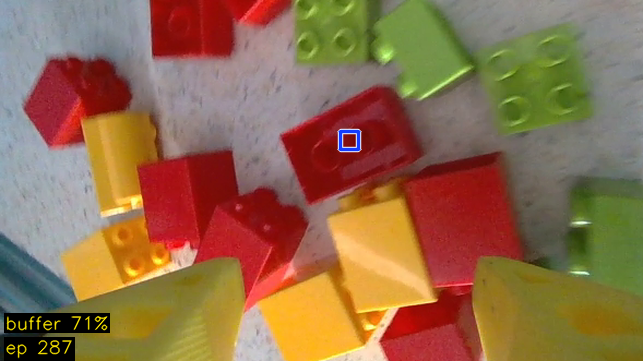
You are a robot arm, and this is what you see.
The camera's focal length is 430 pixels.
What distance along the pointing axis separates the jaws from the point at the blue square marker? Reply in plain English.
That'd be 7.8cm.
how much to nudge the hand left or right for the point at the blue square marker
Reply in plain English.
0.2cm left.
